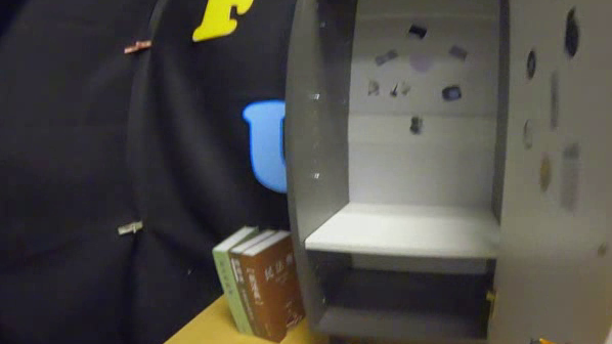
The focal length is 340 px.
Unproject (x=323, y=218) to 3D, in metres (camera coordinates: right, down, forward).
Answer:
(0.034, 0.104, 0.660)

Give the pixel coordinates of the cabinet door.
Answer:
(579, 129)

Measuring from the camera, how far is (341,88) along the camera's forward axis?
719mm

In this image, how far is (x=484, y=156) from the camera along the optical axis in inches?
26.15

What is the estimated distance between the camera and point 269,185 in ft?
3.118

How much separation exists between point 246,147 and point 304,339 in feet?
1.958

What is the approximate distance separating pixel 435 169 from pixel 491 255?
0.313 meters

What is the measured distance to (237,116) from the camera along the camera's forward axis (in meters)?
0.967

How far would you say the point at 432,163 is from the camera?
0.716 metres

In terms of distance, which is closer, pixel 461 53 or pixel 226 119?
pixel 461 53

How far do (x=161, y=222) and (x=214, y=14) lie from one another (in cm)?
77.5

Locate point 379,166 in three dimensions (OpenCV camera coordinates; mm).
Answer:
(169, -15, 768)

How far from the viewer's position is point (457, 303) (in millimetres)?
599

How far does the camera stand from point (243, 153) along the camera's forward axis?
973 mm

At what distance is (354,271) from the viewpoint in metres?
0.825

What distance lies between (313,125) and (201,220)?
598mm

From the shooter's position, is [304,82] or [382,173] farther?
[382,173]
